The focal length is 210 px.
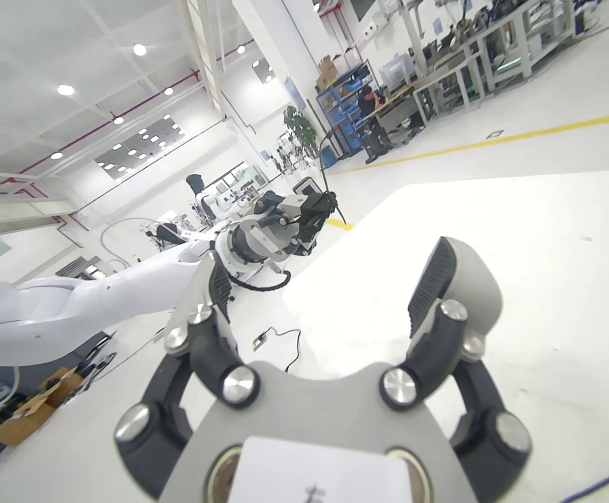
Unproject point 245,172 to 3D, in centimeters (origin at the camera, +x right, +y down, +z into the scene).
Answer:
(-219.4, -179.6, 602.3)

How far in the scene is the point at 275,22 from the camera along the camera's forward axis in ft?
12.09

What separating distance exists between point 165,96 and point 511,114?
7.33 m

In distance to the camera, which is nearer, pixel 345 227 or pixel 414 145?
pixel 345 227

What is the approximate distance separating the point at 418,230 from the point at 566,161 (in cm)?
164.6

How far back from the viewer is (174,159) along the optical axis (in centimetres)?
566.3

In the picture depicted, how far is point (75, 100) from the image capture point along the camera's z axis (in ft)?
13.92

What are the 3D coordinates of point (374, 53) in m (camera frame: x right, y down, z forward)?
(1.126, -3.952, 4.607)

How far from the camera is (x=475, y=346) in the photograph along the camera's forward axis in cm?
7.2

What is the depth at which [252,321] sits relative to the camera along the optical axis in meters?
2.01

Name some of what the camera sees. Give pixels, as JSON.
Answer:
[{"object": "zip tie", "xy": [325, 182]}]

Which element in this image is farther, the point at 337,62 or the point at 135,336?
the point at 337,62

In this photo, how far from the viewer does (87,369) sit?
316.4 centimetres

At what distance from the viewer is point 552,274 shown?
0.29 meters

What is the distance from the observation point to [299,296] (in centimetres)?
59.1

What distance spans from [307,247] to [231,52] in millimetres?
7342

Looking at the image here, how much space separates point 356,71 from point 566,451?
4.96m

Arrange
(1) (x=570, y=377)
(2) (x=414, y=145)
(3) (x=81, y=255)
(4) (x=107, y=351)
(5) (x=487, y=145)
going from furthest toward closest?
(3) (x=81, y=255) → (4) (x=107, y=351) → (2) (x=414, y=145) → (5) (x=487, y=145) → (1) (x=570, y=377)
